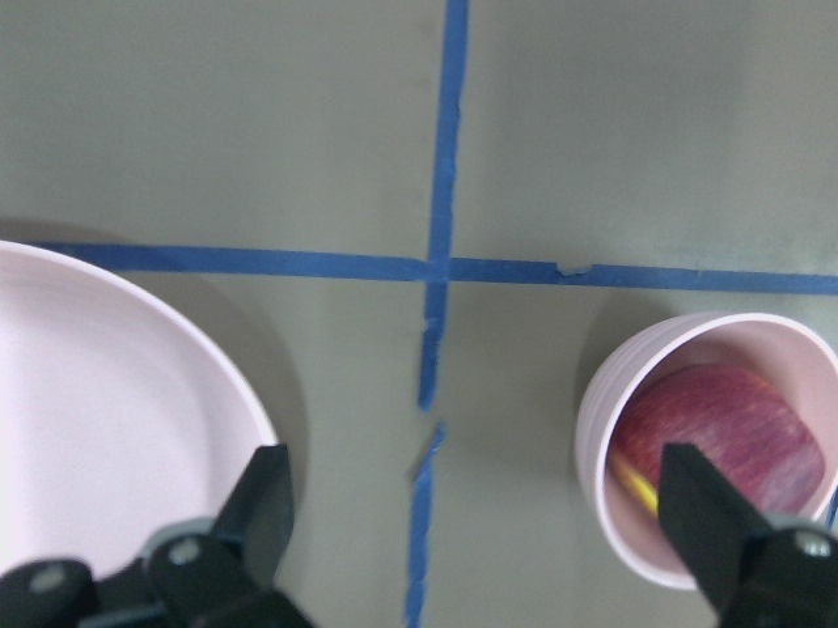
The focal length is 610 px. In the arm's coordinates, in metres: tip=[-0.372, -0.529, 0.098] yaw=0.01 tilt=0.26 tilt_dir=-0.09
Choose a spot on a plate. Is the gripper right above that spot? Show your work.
Plate: pixel (105, 419)
Spot straight below the gripper: (399, 349)
Gap right in the picture ≈ -0.116 m
Gap up in the picture ≈ -0.018 m
Picture right, in the arm's axes = (cos(yaw), sin(yaw)) = (cos(0.01), sin(0.01)) = (1.000, 0.010)
Picture up, in the arm's axes = (-sin(yaw), cos(yaw)) = (-0.010, 1.000)
Move = gap right * picture right + gap up * picture up = -0.116 * (1.000, 0.010) + (-0.018) * (-0.010, 1.000) = (-0.116, -0.019) m
New position = tip + move = (-0.372, -0.529) + (-0.116, -0.019) = (-0.488, -0.548) m
Length of the move = sqrt((-0.116)^2 + (-0.019)^2) = 0.118 m
Lined up (within 0.02 m)? 0.118 >= 0.02, so no
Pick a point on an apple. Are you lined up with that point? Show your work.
Apple: pixel (719, 437)
Spot straight below the gripper: (399, 349)
Gap right in the picture ≈ 0.118 m
Gap up in the picture ≈ -0.031 m
Picture right, in the arm's axes = (cos(yaw), sin(yaw)) = (cos(0.01), sin(0.01)) = (1.000, 0.010)
Picture up, in the arm's axes = (-sin(yaw), cos(yaw)) = (-0.010, 1.000)
Move = gap right * picture right + gap up * picture up = 0.118 * (1.000, 0.010) + (-0.031) * (-0.010, 1.000) = (0.118, -0.030) m
New position = tip + move = (-0.372, -0.529) + (0.118, -0.030) = (-0.254, -0.559) m
Length of the move = sqrt(0.118^2 + (-0.030)^2) = 0.122 m
Lined up (within 0.02 m)? 0.122 >= 0.02, so no
